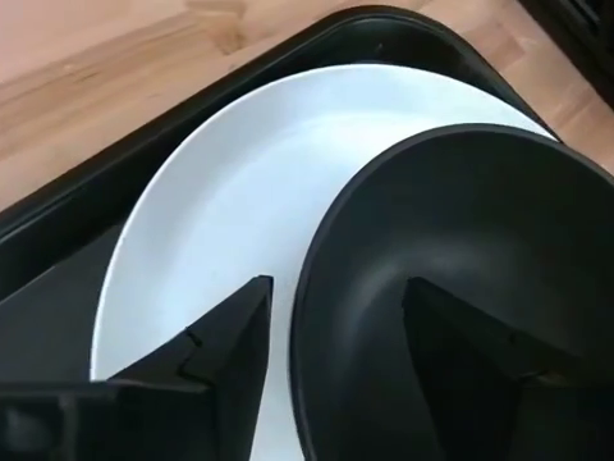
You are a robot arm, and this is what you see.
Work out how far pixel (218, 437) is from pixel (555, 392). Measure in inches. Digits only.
1.9
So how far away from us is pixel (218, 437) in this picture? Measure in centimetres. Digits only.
6.4
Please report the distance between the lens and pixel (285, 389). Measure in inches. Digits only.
6.8
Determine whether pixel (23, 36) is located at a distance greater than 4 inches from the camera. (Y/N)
Y
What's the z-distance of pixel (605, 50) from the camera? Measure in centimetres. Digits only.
27.2
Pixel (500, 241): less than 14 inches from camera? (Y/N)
Y
